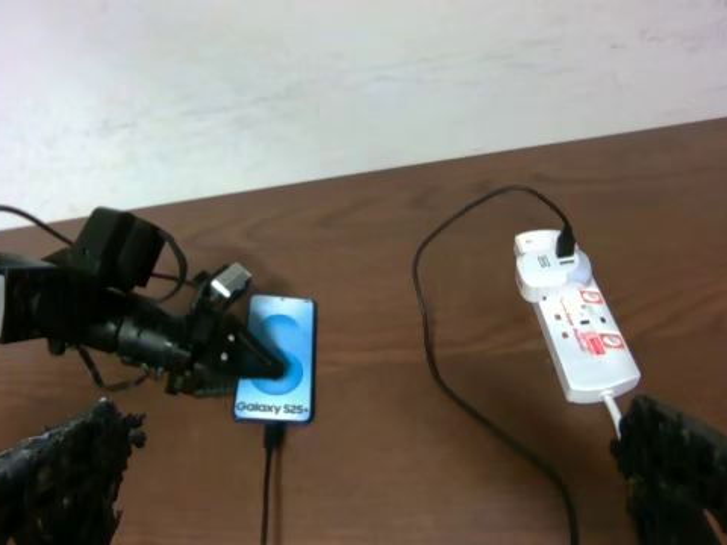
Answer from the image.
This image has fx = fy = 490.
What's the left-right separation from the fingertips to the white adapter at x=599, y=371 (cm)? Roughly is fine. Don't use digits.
twenty centimetres to the right

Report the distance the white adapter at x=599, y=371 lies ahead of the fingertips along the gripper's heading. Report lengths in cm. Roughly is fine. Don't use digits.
twenty-eight centimetres

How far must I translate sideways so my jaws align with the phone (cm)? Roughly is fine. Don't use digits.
nine centimetres to the left

